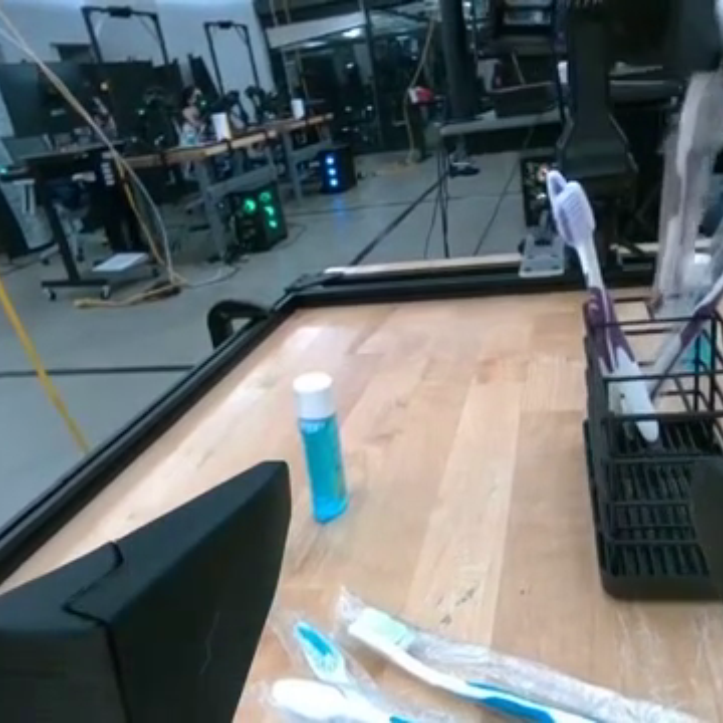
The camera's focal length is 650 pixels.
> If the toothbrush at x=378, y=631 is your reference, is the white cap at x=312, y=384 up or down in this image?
up
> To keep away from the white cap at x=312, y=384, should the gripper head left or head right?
right
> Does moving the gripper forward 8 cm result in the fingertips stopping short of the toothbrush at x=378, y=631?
yes
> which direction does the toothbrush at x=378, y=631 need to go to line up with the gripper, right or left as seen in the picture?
right
